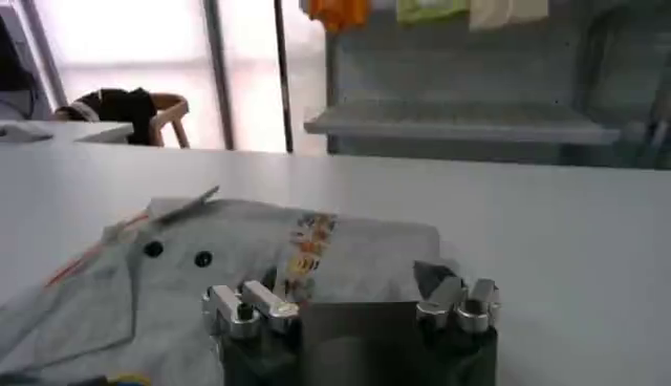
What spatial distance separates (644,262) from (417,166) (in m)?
0.30

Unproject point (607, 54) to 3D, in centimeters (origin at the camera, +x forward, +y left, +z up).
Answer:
(106.7, -83.3, 45.1)

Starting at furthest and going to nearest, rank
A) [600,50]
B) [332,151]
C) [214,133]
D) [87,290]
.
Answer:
1. [214,133]
2. [332,151]
3. [600,50]
4. [87,290]

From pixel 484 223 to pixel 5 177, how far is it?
2.358ft

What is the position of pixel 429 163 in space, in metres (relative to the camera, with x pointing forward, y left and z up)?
(0.548, -0.142, 0.057)

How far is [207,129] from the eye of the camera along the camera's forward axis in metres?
2.04

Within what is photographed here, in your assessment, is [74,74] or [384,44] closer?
[384,44]

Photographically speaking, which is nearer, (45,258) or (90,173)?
(45,258)

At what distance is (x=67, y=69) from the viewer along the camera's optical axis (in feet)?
7.07

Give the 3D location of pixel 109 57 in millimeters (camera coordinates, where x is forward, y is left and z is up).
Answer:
(2036, 1364, 842)

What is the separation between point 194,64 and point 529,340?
2.09m

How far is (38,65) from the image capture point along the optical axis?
2.13 m

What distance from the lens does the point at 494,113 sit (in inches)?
45.82

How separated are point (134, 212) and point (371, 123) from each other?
0.83 m

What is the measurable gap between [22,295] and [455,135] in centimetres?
101.6

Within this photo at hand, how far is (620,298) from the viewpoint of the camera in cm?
25.3

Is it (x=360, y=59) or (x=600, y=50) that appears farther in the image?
(x=360, y=59)

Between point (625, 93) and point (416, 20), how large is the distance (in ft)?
1.99

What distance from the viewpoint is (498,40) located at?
4.064 ft

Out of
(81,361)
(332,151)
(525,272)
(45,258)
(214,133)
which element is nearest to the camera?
(81,361)

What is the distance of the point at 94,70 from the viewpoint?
2.10 metres

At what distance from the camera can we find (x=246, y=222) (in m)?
0.30

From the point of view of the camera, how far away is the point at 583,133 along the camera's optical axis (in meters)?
0.96
